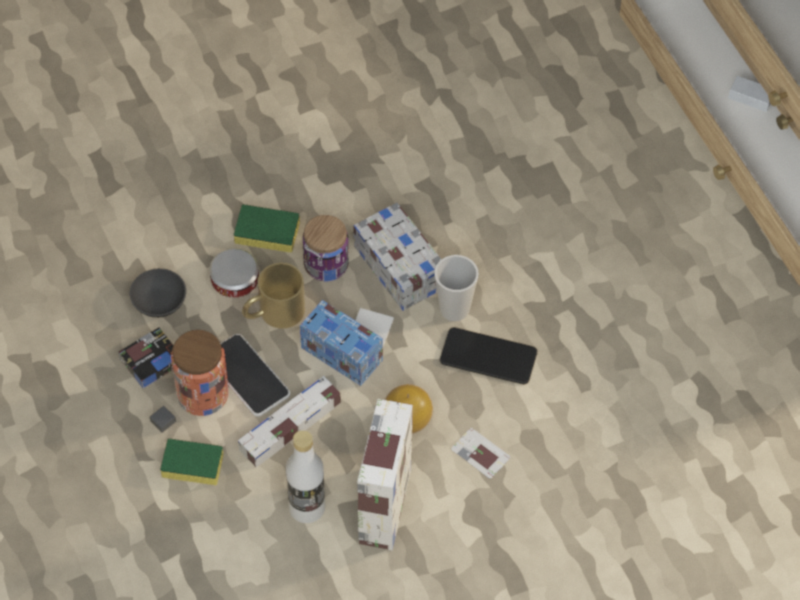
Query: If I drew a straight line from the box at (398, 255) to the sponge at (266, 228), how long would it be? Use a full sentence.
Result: distance from the box at (398, 255) to the sponge at (266, 228) is roughly 0.25 metres
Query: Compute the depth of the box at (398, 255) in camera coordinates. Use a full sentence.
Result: Looking through the camera, the box at (398, 255) is about 3.93 metres away.
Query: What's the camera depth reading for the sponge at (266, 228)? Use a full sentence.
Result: The distance from the camera to the sponge at (266, 228) is 4.01 metres.
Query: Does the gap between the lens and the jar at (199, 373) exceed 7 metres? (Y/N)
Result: N
